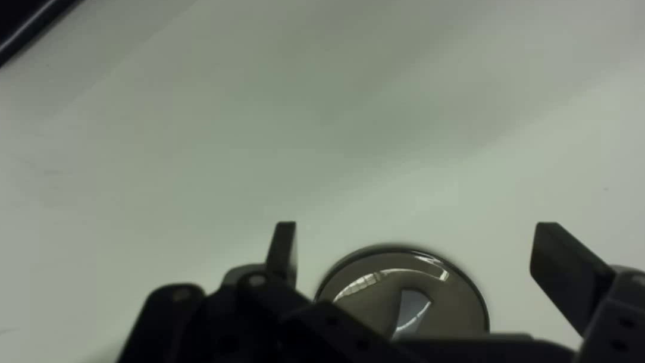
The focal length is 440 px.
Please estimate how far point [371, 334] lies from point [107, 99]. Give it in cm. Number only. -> 24.1
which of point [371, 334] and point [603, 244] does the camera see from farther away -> point [603, 244]
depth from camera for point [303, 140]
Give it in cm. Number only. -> 25.6
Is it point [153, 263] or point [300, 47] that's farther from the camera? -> point [153, 263]
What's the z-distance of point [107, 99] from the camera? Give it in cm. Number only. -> 26.8
